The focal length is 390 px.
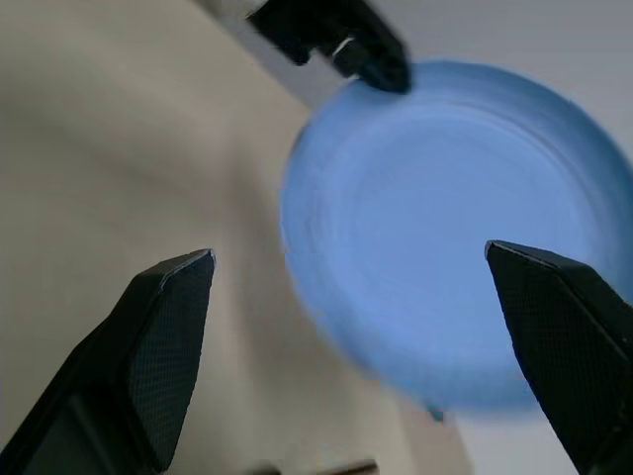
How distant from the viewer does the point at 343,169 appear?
0.234 m

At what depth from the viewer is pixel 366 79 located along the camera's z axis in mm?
231

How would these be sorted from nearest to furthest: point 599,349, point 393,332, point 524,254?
point 599,349 → point 524,254 → point 393,332

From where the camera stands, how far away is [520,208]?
8.53 inches

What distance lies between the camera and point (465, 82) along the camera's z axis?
243 mm

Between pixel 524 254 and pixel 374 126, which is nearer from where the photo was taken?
pixel 524 254

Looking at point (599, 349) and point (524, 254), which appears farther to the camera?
point (524, 254)

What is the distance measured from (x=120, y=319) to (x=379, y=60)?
0.660 ft

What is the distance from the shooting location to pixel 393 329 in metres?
0.197

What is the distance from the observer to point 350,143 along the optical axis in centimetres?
23.9

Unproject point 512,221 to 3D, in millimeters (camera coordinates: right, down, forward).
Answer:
(111, -9, 214)

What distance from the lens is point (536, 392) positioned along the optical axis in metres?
0.081

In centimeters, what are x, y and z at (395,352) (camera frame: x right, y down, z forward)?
(4.0, 5.6, 18.8)

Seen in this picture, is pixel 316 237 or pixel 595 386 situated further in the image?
pixel 316 237

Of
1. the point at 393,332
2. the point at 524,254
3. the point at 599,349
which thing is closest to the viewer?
the point at 599,349

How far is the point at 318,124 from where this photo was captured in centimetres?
23.5

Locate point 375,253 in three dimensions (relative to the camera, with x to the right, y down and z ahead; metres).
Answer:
(0.035, 0.009, 0.215)

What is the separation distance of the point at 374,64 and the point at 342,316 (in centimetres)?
14.1

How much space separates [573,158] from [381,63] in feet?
0.387

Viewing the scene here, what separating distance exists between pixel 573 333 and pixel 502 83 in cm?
21.7

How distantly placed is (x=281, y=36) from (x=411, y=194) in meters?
0.116

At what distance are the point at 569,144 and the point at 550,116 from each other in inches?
0.93

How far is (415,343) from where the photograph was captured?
7.61 inches
